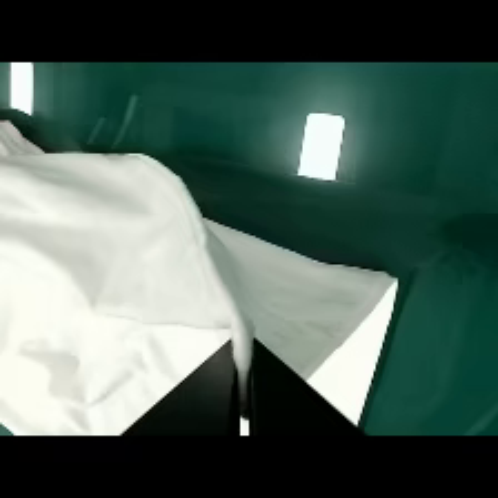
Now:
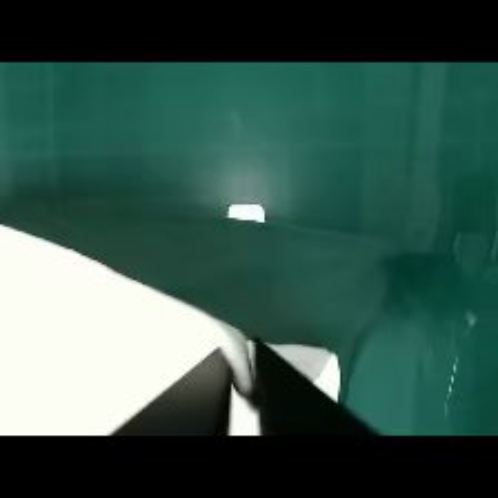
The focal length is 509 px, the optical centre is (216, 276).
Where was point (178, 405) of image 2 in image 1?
on the gripper
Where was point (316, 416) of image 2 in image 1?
on the gripper
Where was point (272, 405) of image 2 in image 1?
on the gripper
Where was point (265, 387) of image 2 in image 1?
on the gripper
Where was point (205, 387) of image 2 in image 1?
on the gripper
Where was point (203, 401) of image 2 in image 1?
on the gripper
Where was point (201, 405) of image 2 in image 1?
on the gripper
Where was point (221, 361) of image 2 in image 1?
on the gripper
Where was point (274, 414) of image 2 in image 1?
on the gripper
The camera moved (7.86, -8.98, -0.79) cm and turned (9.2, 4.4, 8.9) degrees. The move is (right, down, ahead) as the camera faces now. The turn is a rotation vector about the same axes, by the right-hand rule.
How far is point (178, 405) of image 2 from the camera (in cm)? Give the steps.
Same point in image 1: it moves with the camera, so can't triangulate
Estimated depth ≈ 11.8 cm
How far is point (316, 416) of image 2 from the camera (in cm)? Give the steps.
Same point in image 1: it moves with the camera, so can't triangulate
Estimated depth ≈ 11.1 cm
